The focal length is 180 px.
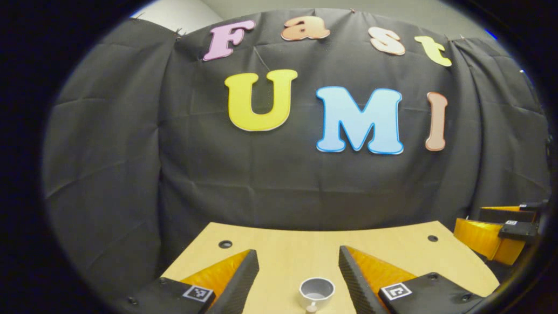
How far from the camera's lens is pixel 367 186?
2.160 feet

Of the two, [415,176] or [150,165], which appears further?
[150,165]

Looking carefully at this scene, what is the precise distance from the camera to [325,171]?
0.71 m

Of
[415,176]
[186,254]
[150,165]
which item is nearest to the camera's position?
[186,254]

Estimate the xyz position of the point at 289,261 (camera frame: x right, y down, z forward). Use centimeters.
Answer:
(2.8, 39.5, 46.9)

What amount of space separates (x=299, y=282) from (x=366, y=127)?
2.317 ft

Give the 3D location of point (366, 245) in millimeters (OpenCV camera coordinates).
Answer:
(326, 377, 505)

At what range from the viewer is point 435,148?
1.785ft

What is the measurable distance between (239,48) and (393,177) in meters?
1.09

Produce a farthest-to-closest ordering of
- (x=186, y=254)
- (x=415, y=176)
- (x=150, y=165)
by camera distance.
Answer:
(x=150, y=165) → (x=415, y=176) → (x=186, y=254)

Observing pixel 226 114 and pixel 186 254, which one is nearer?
pixel 186 254

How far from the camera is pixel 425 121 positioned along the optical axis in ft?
1.92

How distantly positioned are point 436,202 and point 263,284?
92.2cm

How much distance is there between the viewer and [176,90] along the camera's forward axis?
0.83 metres

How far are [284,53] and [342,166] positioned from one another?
696 mm

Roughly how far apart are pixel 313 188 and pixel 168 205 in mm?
878

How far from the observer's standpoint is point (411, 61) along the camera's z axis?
59.7 centimetres

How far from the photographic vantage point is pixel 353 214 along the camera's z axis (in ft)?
2.21

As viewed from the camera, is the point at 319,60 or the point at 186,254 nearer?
the point at 186,254

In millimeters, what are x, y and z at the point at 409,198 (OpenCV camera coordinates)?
(623, 216, 618)

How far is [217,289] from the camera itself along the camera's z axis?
68mm

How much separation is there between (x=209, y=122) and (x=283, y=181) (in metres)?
0.50

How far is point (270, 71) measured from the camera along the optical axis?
74.5 centimetres
